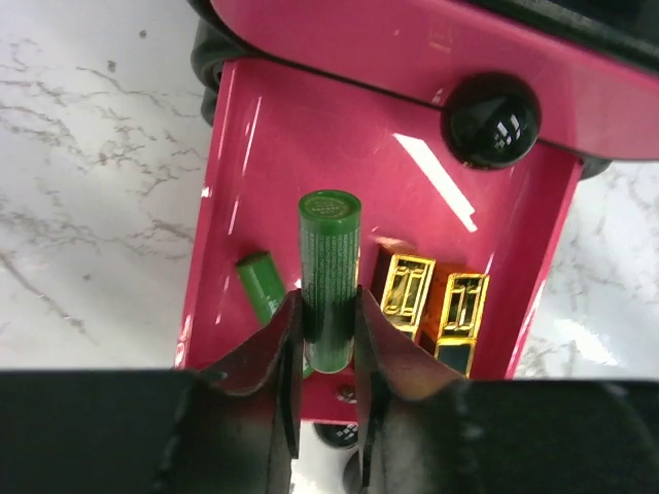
Suppose the fingertips of the gripper sit at the origin. Along the camera axes, x right, y down, z forward, where is the green tube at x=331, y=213, in millimeters? Answer: (0, -29, -35)
What translation, in millimeters, carries the fingertip point onto the black knob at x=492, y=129? Express it along the camera axes: x right, y down, z forward. Answer: (49, -55, -28)
